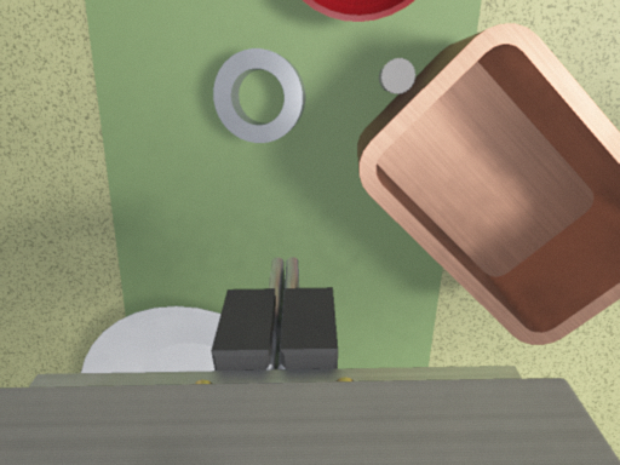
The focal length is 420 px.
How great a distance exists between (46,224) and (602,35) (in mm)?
382

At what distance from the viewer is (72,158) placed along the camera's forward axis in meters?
0.293

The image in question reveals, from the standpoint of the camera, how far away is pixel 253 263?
30.4 centimetres

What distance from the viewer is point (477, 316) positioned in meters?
0.305

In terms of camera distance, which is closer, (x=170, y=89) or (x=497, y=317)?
(x=497, y=317)

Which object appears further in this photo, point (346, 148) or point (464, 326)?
point (464, 326)

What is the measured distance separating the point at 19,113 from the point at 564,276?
14.19 inches

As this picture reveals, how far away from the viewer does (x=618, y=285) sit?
210 mm

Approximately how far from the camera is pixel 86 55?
0.885 ft

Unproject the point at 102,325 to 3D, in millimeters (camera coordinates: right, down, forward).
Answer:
(-165, 74, 336)

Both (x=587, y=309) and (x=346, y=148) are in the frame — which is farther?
(x=346, y=148)

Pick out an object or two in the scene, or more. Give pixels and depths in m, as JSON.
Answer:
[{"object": "bin", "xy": [505, 181], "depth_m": 0.267}, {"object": "cap", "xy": [397, 75], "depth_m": 0.231}]

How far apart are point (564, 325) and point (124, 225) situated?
0.284 metres

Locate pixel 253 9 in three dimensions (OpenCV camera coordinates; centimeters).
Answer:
(-3.3, -13.2, 25.0)

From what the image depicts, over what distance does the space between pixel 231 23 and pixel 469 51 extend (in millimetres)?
144

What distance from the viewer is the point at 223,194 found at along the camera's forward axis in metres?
0.289

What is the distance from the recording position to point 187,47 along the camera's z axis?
0.261 metres

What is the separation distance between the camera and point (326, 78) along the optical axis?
0.850 ft
